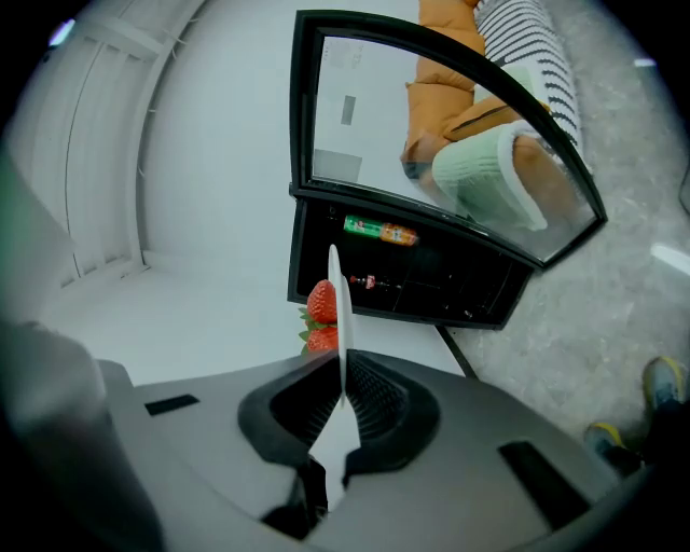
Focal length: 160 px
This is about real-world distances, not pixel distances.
Prompt: What's the as-the-crow-flies distance from pixel [374, 138] to pixel [471, 238]? Reply in plain English.
Response: It's about 39.8cm.

Prompt: Pixel [328, 307] is how far from pixel [345, 162]? Reply in plain English.
Response: About 34.6cm apart.

Prompt: In this picture, how far from the camera is pixel [374, 138]? Reply in plain English.
Response: 28.5cm or so.

Prompt: Now find how far pixel [385, 150] is from pixel [482, 333]. Reply in plain English.
Response: About 108.7cm.

Prompt: Given pixel [345, 162] and pixel [471, 238], return the one farther from the camera. Reply in plain English.
Response: Looks like pixel [471, 238].

